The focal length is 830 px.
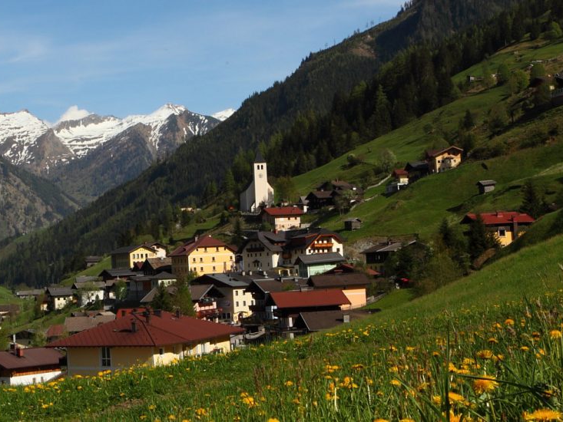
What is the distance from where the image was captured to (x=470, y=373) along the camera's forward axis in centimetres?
674

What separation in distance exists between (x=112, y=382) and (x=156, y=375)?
122 cm

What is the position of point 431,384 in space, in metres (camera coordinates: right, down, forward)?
(1.11, 1.32, 6.48)

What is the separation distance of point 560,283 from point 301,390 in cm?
1921

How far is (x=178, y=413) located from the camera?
32.5 feet

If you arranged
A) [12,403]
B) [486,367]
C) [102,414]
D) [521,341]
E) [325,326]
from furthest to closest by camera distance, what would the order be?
[325,326] → [12,403] → [102,414] → [521,341] → [486,367]

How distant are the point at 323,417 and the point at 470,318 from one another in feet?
44.2

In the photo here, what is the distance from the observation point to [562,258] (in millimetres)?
35590

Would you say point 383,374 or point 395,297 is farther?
point 395,297

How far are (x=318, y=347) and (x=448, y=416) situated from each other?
17.9 metres

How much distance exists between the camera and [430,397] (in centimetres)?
589

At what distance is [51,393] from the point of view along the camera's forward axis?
1991cm

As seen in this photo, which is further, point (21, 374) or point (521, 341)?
point (21, 374)

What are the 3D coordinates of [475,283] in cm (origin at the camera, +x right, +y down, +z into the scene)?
(856, 325, 3864)

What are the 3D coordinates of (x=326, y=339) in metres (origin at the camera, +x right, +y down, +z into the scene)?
(1.26, 3.70, 24.22)

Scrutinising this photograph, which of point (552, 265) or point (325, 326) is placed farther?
point (325, 326)

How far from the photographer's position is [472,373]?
681 centimetres

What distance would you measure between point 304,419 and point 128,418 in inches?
243

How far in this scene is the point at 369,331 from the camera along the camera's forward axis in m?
23.8

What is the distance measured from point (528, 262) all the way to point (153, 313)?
26130 mm

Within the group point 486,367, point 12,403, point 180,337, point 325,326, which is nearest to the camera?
point 486,367

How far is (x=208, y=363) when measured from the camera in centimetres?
2330

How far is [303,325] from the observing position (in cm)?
7630
